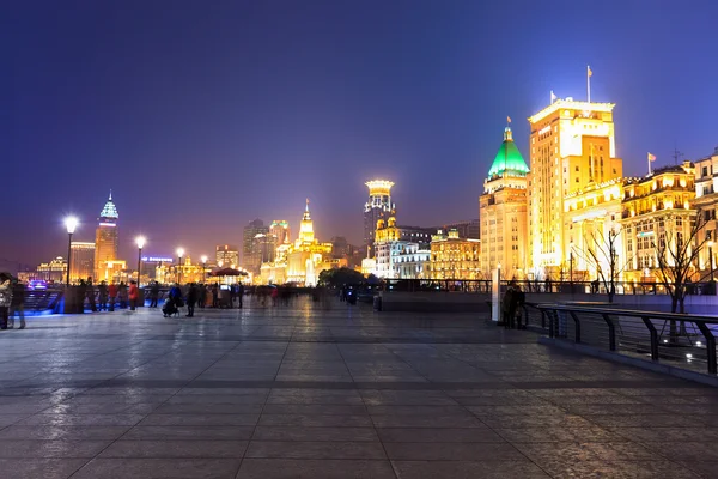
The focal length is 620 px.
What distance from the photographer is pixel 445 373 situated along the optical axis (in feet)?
36.3

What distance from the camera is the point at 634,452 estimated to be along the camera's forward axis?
229 inches

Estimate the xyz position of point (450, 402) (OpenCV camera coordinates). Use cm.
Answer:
(122, 218, 823)

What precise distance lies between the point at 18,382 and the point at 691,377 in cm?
1069

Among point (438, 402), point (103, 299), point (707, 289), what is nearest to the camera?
point (438, 402)

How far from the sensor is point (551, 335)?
17.2 meters

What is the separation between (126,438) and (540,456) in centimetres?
398

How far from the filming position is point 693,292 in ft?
184

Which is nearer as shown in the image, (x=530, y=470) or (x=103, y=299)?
(x=530, y=470)

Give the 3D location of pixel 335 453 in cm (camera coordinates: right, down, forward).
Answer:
(-21, 197, 569)

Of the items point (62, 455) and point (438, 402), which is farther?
point (438, 402)

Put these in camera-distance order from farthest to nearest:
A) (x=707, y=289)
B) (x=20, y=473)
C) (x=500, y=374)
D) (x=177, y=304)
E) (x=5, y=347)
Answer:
(x=707, y=289) > (x=177, y=304) > (x=5, y=347) > (x=500, y=374) > (x=20, y=473)

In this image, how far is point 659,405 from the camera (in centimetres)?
819

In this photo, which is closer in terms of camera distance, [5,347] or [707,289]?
[5,347]

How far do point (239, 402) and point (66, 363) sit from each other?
5.28 metres

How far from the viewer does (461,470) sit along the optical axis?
518 cm

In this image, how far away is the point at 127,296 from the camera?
39.0 meters

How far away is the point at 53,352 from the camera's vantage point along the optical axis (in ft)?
43.7

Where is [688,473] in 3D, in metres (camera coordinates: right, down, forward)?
(2.72, 1.93, 5.09)

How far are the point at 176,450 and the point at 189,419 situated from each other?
1342 mm

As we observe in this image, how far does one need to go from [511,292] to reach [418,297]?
18203 millimetres

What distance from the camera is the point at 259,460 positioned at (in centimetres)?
538

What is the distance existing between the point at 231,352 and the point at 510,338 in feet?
28.7
